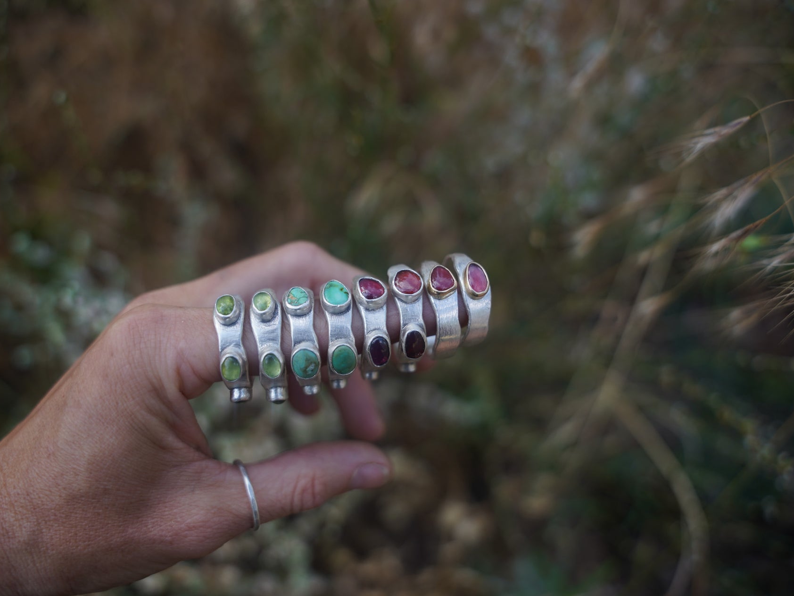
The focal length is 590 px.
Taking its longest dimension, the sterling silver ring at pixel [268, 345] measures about 0.9 inches.
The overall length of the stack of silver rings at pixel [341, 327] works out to 2.1 inches.
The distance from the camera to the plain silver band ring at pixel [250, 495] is 4.9 inches.
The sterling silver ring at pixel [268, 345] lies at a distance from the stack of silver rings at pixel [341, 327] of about 0.6 inches.
